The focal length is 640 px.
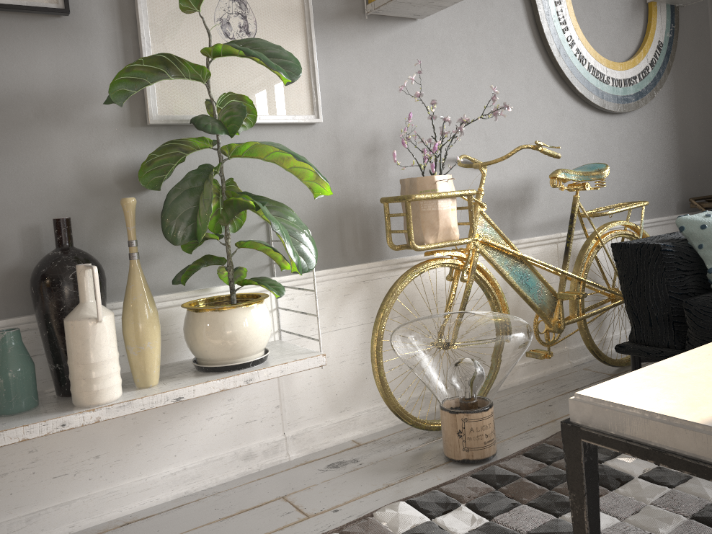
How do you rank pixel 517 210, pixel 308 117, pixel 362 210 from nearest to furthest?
pixel 308 117 < pixel 362 210 < pixel 517 210

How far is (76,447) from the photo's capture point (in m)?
1.78

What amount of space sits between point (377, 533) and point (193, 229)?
2.87 ft

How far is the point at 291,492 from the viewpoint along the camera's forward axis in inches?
74.0

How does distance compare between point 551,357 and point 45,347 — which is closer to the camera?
point 45,347

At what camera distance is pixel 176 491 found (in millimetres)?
1921

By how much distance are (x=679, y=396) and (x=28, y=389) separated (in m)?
1.39

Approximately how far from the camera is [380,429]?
7.56ft

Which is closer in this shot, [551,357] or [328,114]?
[328,114]

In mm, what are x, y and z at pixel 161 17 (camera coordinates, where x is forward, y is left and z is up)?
(1828, 569, 730)

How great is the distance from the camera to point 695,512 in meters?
1.52

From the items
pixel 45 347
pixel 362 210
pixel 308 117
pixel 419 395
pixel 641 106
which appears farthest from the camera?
pixel 641 106

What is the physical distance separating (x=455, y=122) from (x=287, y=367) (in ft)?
4.08

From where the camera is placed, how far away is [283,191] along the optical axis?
2089 millimetres

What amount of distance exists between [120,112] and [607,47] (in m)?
2.31

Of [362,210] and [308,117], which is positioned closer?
[308,117]

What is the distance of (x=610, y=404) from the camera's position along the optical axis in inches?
35.3

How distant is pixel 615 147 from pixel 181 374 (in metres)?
2.32

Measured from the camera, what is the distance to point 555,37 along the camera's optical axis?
2731 mm

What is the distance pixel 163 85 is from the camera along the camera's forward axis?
1841 millimetres

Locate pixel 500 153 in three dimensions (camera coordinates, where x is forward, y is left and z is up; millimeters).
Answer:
(2621, -601, 473)

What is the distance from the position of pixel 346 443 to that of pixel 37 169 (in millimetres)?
1295

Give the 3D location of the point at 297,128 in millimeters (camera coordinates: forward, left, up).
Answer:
(2107, 196, 462)
